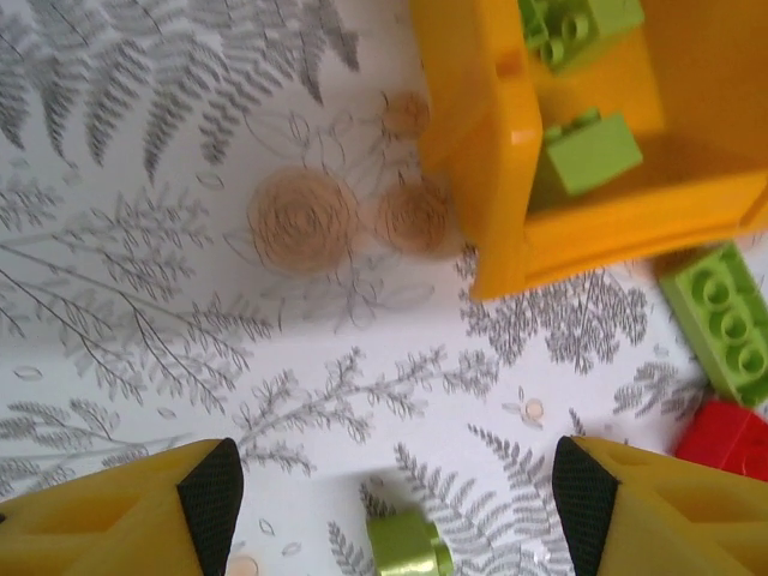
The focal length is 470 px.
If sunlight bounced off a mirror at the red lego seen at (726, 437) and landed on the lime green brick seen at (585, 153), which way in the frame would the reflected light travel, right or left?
left
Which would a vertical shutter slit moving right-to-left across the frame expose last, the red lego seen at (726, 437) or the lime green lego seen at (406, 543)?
the lime green lego
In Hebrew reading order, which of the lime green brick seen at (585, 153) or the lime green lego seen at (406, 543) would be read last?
the lime green lego
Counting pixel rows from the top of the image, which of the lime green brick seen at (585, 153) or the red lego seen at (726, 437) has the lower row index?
the lime green brick
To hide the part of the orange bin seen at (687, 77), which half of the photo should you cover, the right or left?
right
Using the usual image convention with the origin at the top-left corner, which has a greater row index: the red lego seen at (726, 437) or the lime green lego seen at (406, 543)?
the lime green lego
